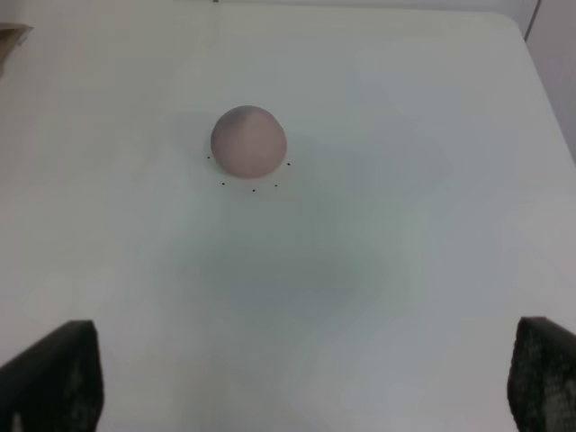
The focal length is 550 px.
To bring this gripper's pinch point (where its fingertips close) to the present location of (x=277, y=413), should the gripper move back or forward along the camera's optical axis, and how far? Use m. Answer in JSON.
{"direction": "forward", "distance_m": 0.253}

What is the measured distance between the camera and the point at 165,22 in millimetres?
657

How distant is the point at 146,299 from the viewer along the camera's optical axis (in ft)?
1.383

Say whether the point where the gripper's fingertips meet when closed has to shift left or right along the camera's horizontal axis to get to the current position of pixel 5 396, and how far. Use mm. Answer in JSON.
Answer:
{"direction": "left", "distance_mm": 50}

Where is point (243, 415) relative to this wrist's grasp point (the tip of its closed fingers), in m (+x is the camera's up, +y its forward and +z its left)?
(-0.104, 0.251, 0.034)

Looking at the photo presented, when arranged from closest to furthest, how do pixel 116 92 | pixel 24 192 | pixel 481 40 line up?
pixel 24 192, pixel 116 92, pixel 481 40

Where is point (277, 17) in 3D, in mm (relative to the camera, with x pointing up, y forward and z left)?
(246, 681, 15)

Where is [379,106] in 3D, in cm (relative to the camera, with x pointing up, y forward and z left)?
(11.8, 58.6, -9.5)

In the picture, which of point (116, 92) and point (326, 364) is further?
point (116, 92)

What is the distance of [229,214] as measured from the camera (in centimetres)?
48.0

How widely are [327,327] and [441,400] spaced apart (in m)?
0.094

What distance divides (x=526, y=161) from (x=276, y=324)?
1.014 feet

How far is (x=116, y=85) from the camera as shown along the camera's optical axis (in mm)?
578

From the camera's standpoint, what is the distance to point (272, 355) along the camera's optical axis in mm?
399

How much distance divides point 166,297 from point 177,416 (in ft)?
0.303

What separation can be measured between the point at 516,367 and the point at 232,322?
307 mm

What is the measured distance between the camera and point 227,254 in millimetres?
453

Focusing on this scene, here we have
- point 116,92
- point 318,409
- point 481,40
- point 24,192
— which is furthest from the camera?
point 481,40

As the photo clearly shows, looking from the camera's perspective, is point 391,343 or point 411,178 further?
point 411,178

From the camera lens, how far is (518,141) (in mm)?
565

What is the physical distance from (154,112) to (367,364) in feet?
1.074

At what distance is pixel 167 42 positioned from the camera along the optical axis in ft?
2.072

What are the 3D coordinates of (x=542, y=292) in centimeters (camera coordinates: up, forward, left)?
(-6.1, 45.1, -20.5)

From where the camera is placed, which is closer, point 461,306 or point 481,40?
point 461,306

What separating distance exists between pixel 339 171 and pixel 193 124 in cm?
15.5

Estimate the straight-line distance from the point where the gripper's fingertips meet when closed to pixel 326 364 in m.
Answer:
0.289

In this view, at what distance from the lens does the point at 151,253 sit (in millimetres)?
449
